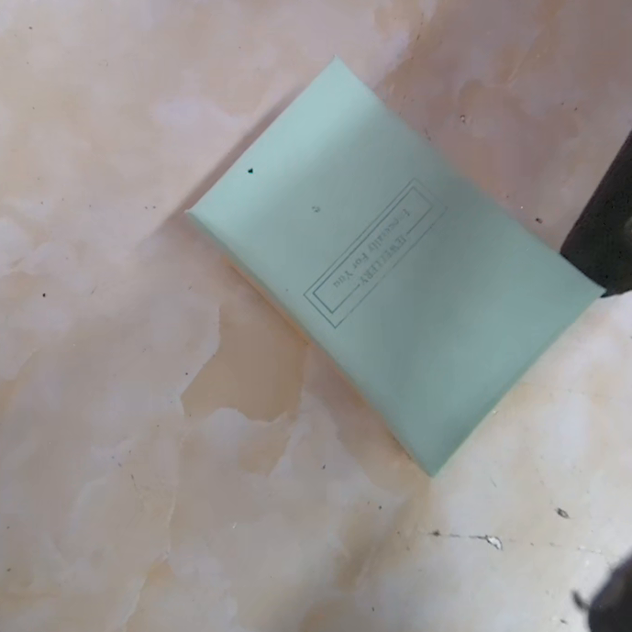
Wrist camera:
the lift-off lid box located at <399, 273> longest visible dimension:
0.08 meters
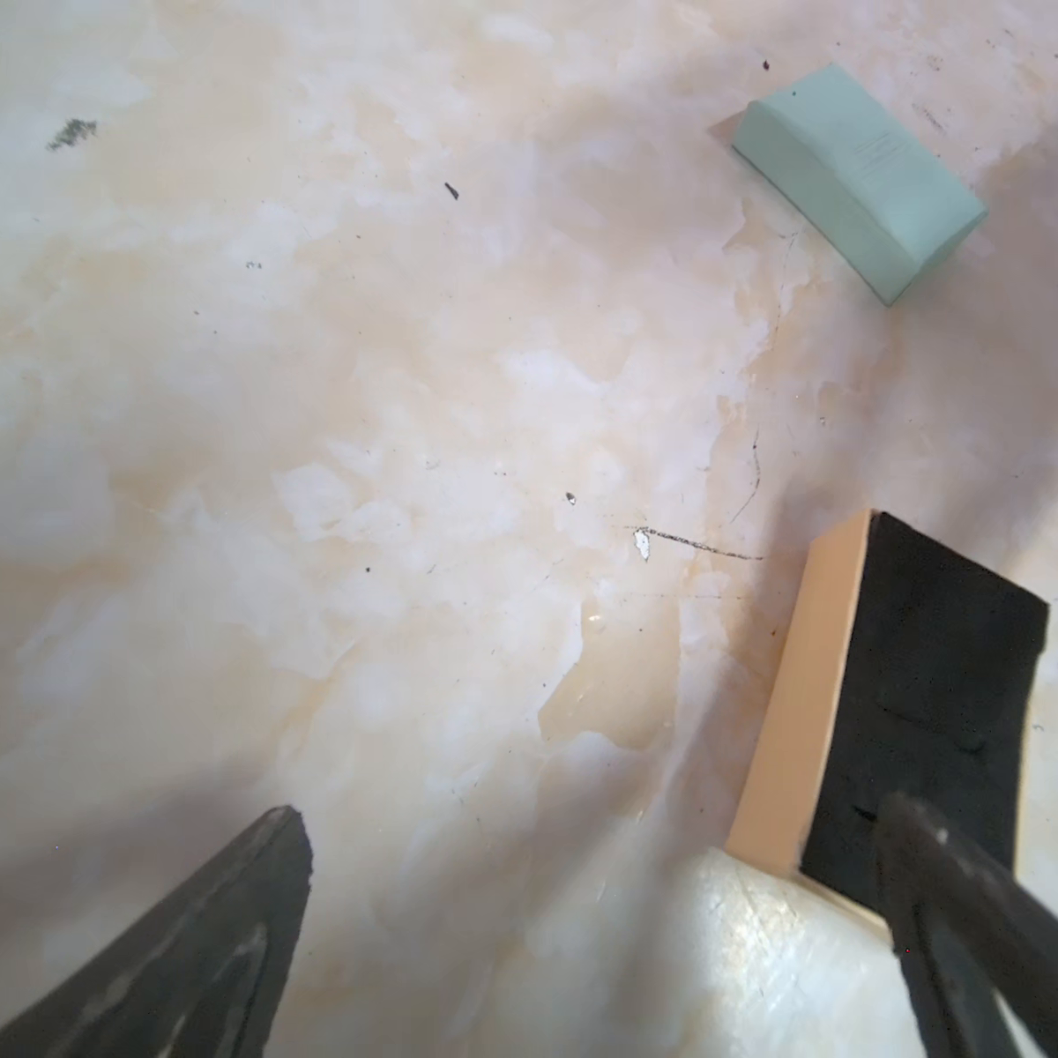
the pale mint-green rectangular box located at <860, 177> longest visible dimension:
0.08 meters
